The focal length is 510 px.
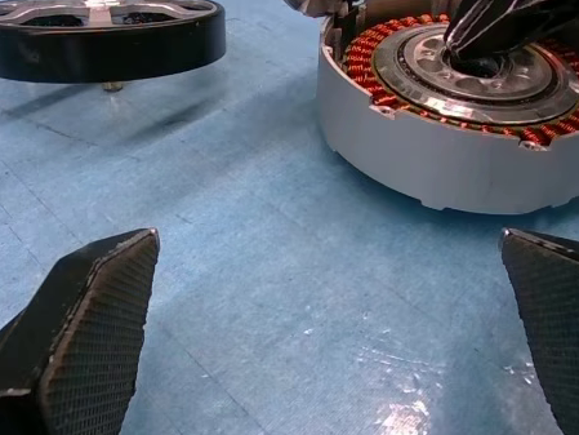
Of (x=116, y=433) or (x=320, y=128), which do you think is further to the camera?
(x=320, y=128)

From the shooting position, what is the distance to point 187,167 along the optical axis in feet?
0.497

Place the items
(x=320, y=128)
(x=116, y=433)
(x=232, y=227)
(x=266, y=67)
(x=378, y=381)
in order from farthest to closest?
(x=266, y=67) → (x=320, y=128) → (x=232, y=227) → (x=378, y=381) → (x=116, y=433)

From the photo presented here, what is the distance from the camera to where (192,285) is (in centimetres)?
12.2

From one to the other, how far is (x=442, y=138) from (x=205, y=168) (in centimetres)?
7.0

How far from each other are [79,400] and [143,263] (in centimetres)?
3.3

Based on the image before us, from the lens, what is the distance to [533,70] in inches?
5.64

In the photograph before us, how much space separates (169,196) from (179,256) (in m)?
0.022

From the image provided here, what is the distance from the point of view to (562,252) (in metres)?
0.083

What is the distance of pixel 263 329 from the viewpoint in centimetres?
11.4

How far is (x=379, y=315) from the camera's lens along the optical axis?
0.386 ft

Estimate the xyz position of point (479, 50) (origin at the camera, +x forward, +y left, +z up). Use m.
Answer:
(0.141, -0.054, 0.047)

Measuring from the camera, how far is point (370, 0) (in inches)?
6.62

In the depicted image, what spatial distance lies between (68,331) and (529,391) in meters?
0.091

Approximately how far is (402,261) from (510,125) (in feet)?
0.144

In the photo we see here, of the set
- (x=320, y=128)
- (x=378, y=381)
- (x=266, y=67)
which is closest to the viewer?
(x=378, y=381)

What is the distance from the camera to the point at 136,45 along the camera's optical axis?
0.448 ft

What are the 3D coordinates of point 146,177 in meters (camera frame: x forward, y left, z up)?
(0.148, 0.042, 0.012)

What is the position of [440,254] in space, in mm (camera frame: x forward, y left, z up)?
(131, -39, -10)

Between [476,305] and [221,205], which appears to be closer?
[476,305]

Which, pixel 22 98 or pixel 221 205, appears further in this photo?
pixel 22 98

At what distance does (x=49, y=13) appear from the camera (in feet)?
0.511

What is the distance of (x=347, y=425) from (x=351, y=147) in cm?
7.2
